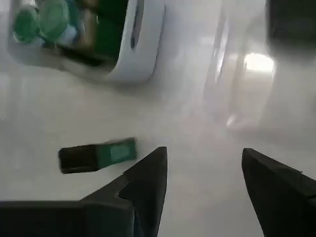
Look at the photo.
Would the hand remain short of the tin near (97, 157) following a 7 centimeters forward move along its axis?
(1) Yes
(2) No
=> 1
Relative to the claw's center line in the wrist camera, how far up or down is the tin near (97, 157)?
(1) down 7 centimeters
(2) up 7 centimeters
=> 1
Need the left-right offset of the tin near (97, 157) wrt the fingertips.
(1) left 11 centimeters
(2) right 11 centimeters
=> 1
